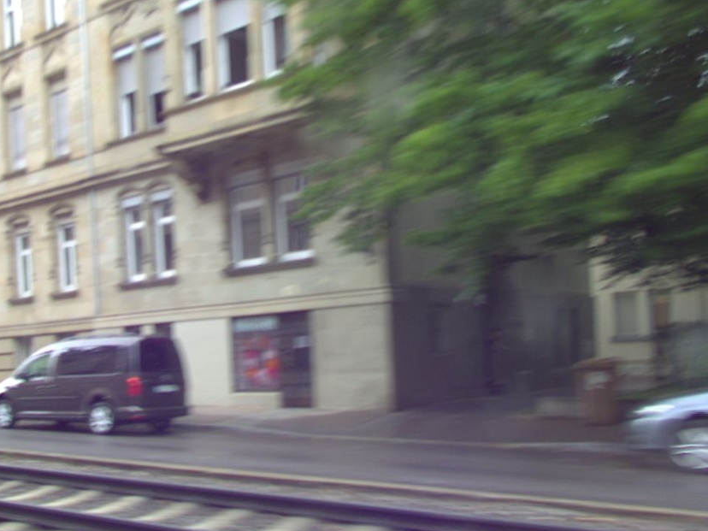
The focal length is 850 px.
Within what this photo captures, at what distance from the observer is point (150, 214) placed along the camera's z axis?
20980mm

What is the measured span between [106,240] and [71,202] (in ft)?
5.83

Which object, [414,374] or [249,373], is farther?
[249,373]

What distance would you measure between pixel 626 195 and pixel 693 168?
3.41ft

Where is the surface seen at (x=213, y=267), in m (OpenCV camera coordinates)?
(-3.26, 0.01, 19.77)

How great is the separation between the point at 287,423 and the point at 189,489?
8819 mm

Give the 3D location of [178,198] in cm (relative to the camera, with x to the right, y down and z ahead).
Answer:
(-418, -159, 2035)

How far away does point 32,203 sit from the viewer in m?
23.0

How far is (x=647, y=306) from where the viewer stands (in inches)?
1371

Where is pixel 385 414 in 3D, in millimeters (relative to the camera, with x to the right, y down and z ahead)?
(598, 2889, 17307)

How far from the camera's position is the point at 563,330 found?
26676 millimetres

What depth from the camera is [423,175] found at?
1163 cm

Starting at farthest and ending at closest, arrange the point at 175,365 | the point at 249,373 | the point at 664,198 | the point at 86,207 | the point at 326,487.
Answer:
the point at 86,207
the point at 249,373
the point at 175,365
the point at 664,198
the point at 326,487

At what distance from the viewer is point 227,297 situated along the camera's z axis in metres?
19.5

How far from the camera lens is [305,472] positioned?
32.9 ft

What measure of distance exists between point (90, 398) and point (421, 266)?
25.2 feet

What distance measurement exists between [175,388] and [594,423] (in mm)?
7164

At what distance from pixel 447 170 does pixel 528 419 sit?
6.01 metres

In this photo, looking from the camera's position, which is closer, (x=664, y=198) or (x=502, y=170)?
(x=664, y=198)

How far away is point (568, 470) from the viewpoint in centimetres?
1036

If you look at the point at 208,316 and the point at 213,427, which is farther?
the point at 208,316

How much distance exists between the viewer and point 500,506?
23.6 feet

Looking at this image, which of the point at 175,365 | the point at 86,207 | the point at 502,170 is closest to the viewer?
the point at 502,170
